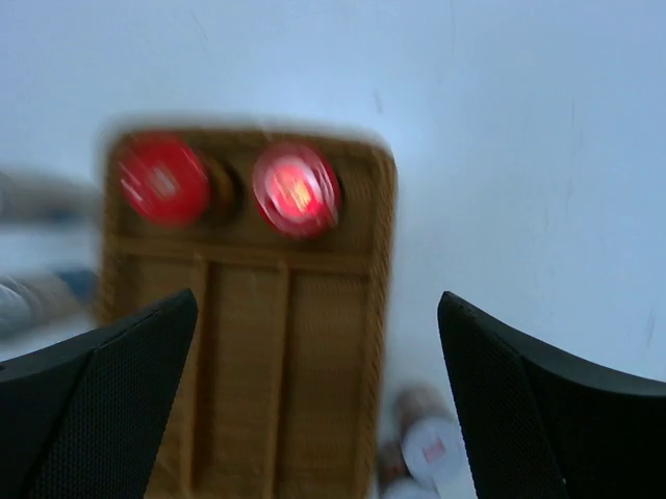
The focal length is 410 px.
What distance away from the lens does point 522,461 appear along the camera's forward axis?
84 millimetres

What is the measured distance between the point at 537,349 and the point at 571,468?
0.03 m

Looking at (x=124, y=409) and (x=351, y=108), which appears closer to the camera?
(x=124, y=409)

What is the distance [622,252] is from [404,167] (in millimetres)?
266

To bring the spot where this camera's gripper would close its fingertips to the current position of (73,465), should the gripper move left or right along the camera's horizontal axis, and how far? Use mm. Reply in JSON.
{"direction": "left", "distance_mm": 45}

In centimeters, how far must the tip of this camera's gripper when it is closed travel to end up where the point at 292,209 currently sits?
17.4

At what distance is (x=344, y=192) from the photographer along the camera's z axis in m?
0.45

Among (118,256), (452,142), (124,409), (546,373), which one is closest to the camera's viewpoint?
(546,373)

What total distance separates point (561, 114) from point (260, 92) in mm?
333

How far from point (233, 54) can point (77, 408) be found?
448 millimetres

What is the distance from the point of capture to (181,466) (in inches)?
17.21

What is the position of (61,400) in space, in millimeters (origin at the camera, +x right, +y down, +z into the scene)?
(-51, 27, 76)

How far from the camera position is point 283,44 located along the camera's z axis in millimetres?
444

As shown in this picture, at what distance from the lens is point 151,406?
11.3 centimetres

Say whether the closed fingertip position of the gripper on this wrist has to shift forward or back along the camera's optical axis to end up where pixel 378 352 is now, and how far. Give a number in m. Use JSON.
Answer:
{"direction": "forward", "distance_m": 0.257}

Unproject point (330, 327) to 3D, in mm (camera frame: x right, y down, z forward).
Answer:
(-3, 81, 460)

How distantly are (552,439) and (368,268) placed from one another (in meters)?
0.33

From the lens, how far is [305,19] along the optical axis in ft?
1.45

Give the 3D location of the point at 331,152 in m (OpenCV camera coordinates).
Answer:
(-0.002, -0.107, 0.421)

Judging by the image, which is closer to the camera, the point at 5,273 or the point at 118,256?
the point at 118,256

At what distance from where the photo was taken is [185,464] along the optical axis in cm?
42.5

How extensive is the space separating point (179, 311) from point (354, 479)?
0.37 meters

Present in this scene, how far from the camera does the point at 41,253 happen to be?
465 millimetres

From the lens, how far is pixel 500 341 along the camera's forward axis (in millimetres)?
97

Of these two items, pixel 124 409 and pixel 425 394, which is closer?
pixel 124 409

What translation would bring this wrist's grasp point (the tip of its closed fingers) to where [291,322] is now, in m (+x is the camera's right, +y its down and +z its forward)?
(-0.040, 0.059, 0.310)

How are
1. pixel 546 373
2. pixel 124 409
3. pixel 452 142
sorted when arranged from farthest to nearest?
pixel 452 142, pixel 124 409, pixel 546 373
